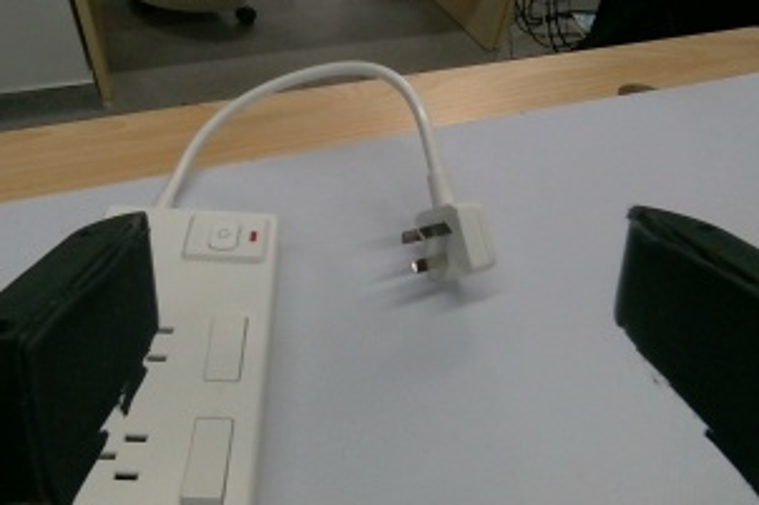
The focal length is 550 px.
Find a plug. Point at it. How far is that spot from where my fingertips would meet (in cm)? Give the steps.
Where the fingertips would meet: pixel (376, 240), depth ≈ 11.4 cm
Plug: pixel (453, 234), depth ≈ 26.1 cm
Ahead = object depth − fingertip depth = 26.1 − 11.4 = 14.7 cm
Right of the fingertips ≈ 5.0 cm
Down from the fingertips ≈ 0.7 cm
Straight-line distance = √(ahead² + right² + down²) = √(14.7² + 5.0² + 0.7²) = 15.5 cm
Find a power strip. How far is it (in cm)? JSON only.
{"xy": [179, 458], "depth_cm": 18.9}
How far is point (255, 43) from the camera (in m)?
1.63
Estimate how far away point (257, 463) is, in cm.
19.9
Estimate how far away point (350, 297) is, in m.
0.27
